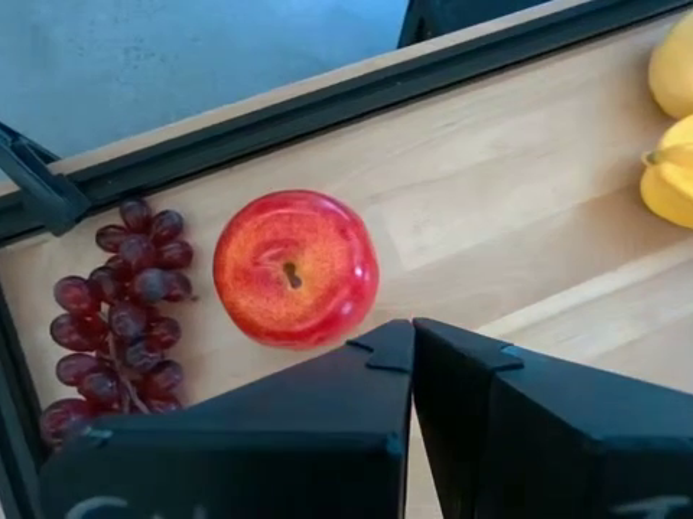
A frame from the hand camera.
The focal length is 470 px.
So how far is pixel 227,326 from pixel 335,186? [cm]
about 10.6 centimetres
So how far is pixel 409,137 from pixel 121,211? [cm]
about 17.5 centimetres
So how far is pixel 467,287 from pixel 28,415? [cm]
about 25.0 centimetres
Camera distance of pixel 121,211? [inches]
about 10.4 inches
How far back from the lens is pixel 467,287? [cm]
about 28.3 centimetres
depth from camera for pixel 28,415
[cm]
about 24.7 centimetres
